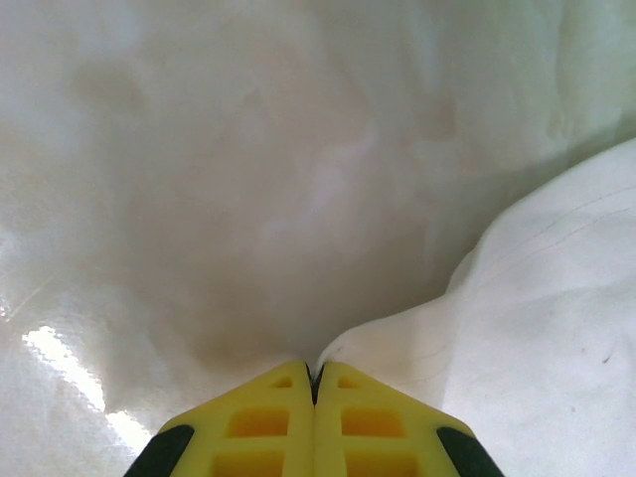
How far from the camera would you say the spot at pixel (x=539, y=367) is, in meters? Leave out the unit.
0.127
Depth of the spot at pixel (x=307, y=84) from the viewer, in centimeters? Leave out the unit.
9.0
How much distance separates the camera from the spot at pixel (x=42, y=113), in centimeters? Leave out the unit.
7.7
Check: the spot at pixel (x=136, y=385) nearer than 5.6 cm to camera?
No.
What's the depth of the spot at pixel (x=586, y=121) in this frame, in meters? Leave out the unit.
0.115
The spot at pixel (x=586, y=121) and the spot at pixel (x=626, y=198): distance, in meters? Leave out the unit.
0.028
